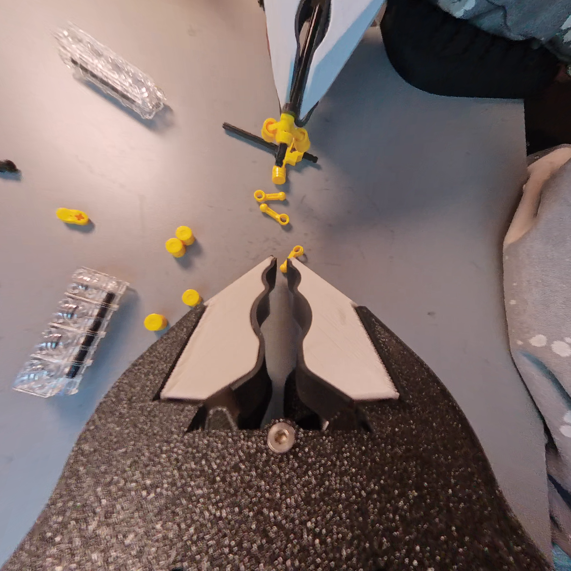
Ranking pixel <250, 62> and pixel <210, 318> by distance from the camera, which comes out farther?
1) pixel <250, 62> 2) pixel <210, 318>
-> 1)
Let me know the depth of pixel <7, 150>.
1) 0.222 m 2) 0.319 m 3) 0.154 m
-> 3)
What's the z-distance of pixel <505, 377> from the camera?
1) 0.175 m 2) 0.486 m 3) 0.292 m
-> 1)
what depth is pixel <531, 225> at
1) 0.097 m 2) 0.053 m 3) 0.176 m
-> 3)
Report the depth value at pixel <61, 80>.
1) 0.169 m 2) 0.244 m
-> 1)
Please report the distance between the lens and pixel <343, 156>.
1) 0.044 m 2) 0.093 m 3) 0.021 m 4) 0.195 m
-> 4)
